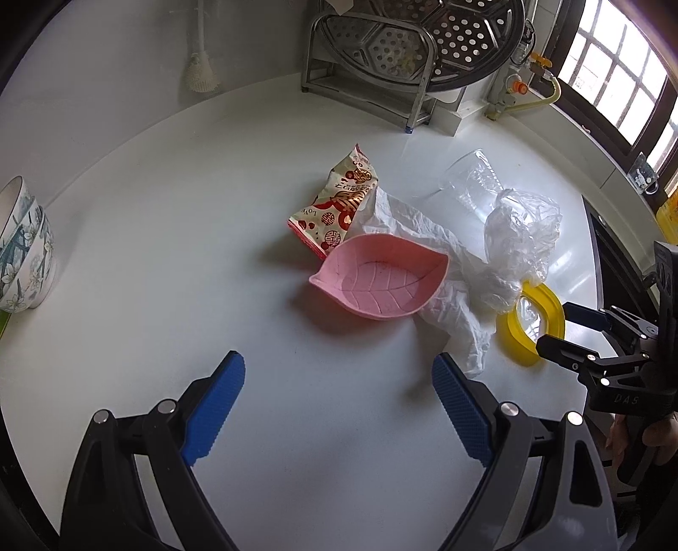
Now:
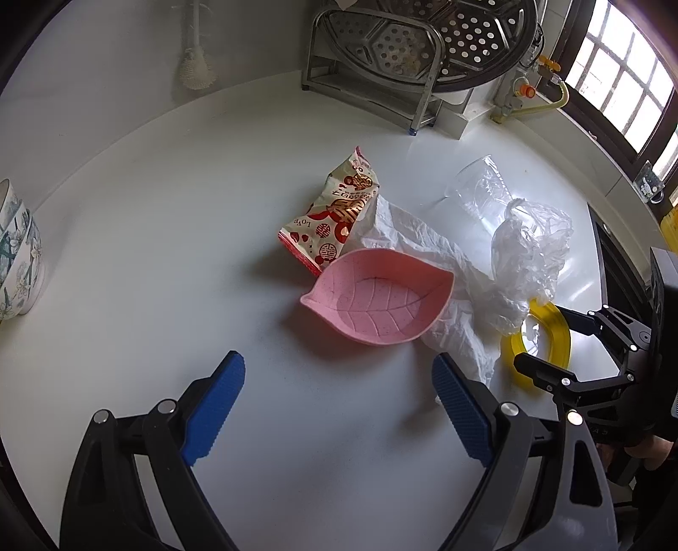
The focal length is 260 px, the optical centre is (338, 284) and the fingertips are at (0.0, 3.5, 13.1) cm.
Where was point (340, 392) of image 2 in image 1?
[346, 364]
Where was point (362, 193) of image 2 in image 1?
[362, 185]
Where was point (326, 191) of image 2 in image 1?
[330, 185]
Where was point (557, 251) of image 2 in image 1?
[547, 236]
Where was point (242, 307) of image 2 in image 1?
[251, 291]
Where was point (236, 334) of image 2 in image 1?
[244, 317]
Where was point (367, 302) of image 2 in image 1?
[369, 283]
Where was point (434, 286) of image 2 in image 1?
[430, 268]
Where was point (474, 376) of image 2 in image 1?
[471, 348]
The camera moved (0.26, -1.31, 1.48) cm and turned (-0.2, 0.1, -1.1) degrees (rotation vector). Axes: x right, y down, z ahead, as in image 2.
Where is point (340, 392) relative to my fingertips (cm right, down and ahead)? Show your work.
In image 1: (346, 364)
Lens distortion: too large to triangulate
Estimated depth: about 14.4 cm
Right of the camera: about 0.1 cm
Down from the camera: about 6.4 cm
From the fingertips = (right, down, depth) - fingertips = (0.1, 6.4, 14.4) - (0.0, 3.5, 13.1) = (0.1, 2.9, 1.3) cm
Between the fingers? no
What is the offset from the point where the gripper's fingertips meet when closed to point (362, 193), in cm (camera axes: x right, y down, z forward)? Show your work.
In image 1: (362, 185)
Lens distortion: small
With the camera's turn undone = (362, 185) rotated by (0.2, -0.1, 1.1) degrees = (363, 184)
Disparity in y = 184 - 193 = -9 px, too small to triangulate
Estimated depth: about 19.0 cm
Right of the camera: about 1.8 cm
Down from the camera: about -7.0 cm
From the fingertips = (right, down, depth) - fingertips = (1.8, -7.0, 19.0) - (0.0, 3.5, 13.1) = (1.8, -10.5, 5.9) cm
Between the fingers? no
